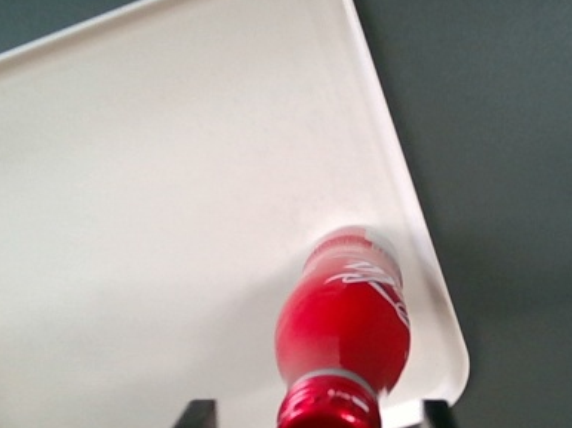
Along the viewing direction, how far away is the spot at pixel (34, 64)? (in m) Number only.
0.329

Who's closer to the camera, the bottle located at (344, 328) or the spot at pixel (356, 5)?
bottle located at (344, 328)

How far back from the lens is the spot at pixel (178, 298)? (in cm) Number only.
33.6

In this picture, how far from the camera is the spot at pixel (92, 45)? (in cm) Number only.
32.4

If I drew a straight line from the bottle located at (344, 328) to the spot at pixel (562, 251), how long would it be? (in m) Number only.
0.181

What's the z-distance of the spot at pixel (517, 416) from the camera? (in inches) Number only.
12.6

